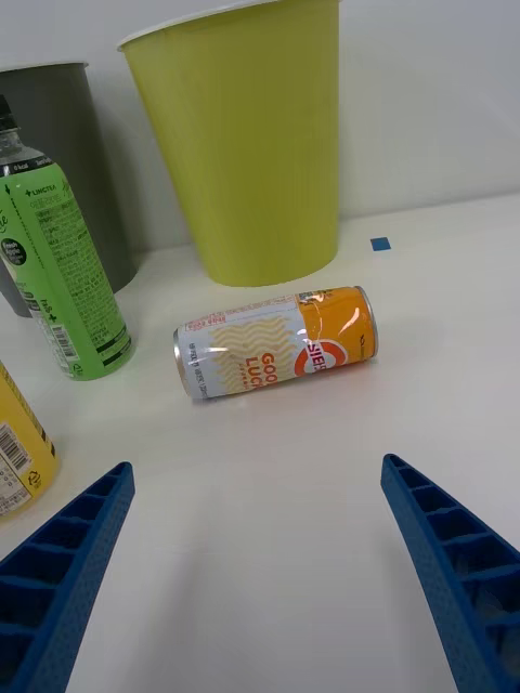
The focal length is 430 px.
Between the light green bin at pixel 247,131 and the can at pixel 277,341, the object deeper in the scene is the light green bin.
